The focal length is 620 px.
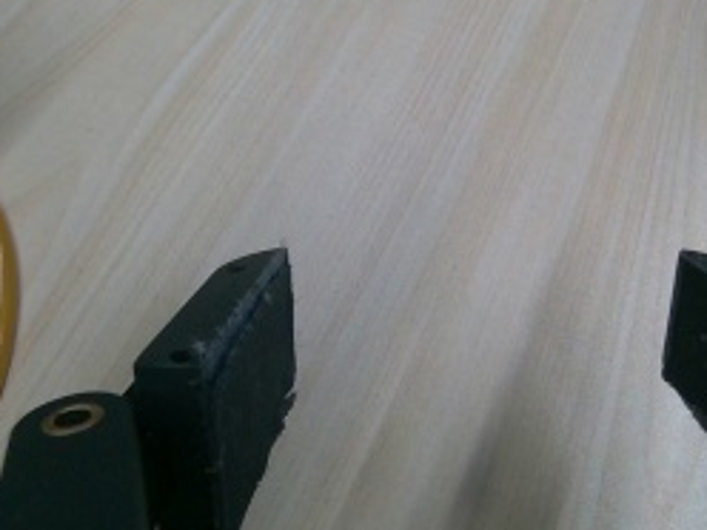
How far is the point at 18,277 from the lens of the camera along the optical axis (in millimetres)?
166

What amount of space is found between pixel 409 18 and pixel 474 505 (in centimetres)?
14.2

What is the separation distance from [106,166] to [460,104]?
10.0 cm

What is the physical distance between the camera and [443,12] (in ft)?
0.627

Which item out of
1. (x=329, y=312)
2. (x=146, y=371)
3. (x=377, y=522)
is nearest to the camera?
(x=146, y=371)

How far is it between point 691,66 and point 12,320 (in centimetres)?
19.7

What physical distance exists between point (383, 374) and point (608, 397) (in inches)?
2.04

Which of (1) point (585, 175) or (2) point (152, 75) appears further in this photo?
(2) point (152, 75)

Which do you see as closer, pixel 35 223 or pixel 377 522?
pixel 377 522

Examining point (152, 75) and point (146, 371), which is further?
point (152, 75)

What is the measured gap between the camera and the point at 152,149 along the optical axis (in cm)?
17.9

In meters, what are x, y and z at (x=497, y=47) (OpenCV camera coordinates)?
(0.044, -0.066, 0.183)

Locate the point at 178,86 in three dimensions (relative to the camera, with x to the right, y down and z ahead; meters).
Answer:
(-0.051, -0.052, 0.188)

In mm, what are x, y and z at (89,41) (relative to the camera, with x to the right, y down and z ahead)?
(-80, -69, 199)

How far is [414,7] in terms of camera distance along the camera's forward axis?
0.193 metres

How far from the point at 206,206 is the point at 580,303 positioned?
100mm

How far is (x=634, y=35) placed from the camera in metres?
0.180

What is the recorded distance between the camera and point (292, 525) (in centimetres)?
13.3

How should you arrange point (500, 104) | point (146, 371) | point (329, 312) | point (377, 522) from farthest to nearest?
point (500, 104)
point (329, 312)
point (377, 522)
point (146, 371)

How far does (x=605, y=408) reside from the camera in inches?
5.31

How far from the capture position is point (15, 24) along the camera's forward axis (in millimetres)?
206

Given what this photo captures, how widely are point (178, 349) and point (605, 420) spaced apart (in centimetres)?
10.1

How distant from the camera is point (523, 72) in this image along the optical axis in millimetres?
178
